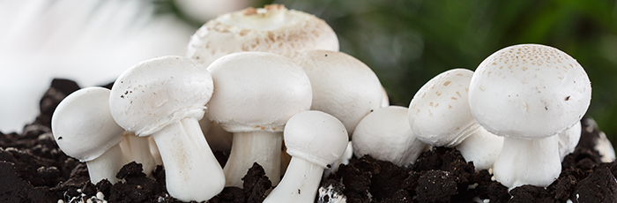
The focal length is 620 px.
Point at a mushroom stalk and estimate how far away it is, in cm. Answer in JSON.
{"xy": [528, 161], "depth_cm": 20.2}
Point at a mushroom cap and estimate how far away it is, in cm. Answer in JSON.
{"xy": [262, 34], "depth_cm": 28.1}
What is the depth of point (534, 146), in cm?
20.2
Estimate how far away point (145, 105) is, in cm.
19.5
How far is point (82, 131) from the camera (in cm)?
20.2
